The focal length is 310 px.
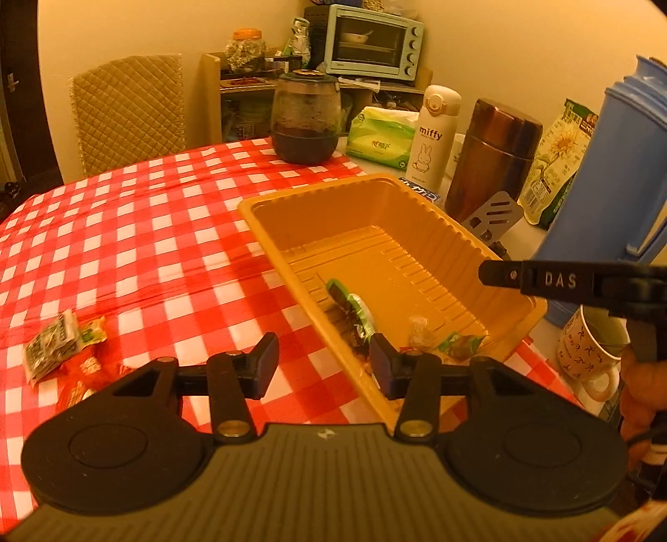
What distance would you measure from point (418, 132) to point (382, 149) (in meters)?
0.11

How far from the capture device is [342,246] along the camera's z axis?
38.1 cm

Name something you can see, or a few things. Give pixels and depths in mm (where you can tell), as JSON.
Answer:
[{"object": "dark-filled glass jar", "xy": [304, 121]}, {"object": "white miffy bottle", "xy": [432, 134], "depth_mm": 447}, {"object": "yellow plastic tray", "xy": [313, 190], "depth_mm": 351}, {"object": "green packet", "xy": [350, 309], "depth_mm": 271}, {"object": "red checked tablecloth", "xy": [125, 234], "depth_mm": 362}, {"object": "quilted chair", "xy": [129, 109], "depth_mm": 842}]

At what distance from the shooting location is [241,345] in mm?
268

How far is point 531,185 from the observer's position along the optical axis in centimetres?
51.1

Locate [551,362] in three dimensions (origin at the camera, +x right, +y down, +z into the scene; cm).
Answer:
(26.1, 11.5, 27.5)

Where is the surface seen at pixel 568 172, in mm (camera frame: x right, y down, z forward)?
(437, -163, 414)

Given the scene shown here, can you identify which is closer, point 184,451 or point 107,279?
point 184,451

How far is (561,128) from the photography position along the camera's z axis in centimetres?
45.1

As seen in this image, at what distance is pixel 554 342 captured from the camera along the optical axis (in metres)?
0.30

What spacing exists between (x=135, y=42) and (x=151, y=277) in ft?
3.84

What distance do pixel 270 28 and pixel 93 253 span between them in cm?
122.6

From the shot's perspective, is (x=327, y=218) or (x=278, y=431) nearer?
(x=278, y=431)

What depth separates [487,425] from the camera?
2.20 inches

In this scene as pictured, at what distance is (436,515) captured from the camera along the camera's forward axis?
0.117ft

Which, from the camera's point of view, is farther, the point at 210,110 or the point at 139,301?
the point at 210,110

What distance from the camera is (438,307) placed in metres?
0.32
